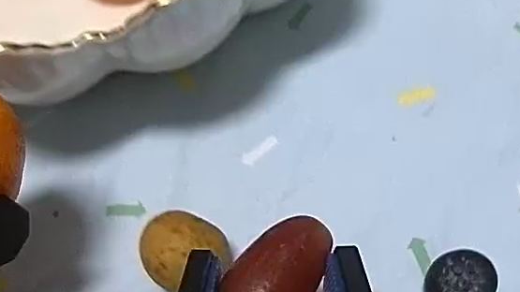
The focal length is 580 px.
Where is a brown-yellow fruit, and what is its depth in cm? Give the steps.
Position in the image: (166, 244)
Edge pixels: (142, 265), (218, 228)
Apparent size = sqrt((218 - 142)**2 + (265 - 228)**2) = 85 px
True size ~ 2.5 cm
Depth = focal length * true size / apparent size = 580 * 2.5 / 85 = 17.1 cm
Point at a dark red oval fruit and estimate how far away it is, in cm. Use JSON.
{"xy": [270, 286], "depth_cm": 11.0}
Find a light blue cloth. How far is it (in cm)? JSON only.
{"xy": [390, 105], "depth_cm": 21.0}
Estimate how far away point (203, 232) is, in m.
0.17
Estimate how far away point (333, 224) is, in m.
0.18
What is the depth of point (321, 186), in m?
0.19
